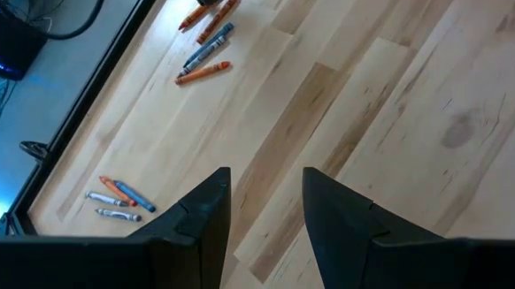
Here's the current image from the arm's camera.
(1) Seen from the camera, does reaching the blue crayon located at (128, 191) from its left put the hand between the orange-red crayon located at (215, 68) and the blue crayon located at (128, 191)?
Solution: No.
(2) If a pointer landed on the orange-red crayon located at (215, 68) when it was meant for the blue crayon located at (128, 191), which direction would correct it, right or left?
Solution: Left.
(3) Discarding the one that sits higher in the picture, which of the blue crayon located at (128, 191) or the orange-red crayon located at (215, 68) is kept?
Solution: The blue crayon.
